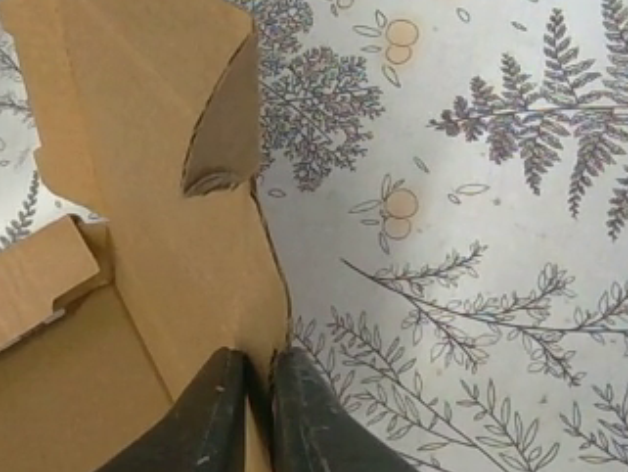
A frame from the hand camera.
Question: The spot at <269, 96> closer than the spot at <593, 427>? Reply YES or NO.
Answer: NO

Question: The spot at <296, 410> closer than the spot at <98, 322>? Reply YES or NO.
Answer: YES

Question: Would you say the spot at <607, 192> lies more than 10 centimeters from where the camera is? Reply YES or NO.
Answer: YES

